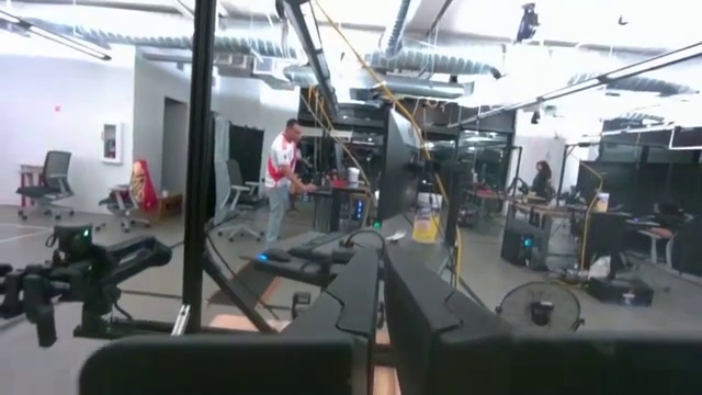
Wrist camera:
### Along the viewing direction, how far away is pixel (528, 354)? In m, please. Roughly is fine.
0.04 m

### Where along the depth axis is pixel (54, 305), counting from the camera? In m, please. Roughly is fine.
0.74 m

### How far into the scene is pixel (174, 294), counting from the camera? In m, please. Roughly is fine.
3.05 m

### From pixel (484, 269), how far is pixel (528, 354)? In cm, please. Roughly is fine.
506 cm

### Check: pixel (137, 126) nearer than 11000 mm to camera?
yes

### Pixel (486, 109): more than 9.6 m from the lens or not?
no

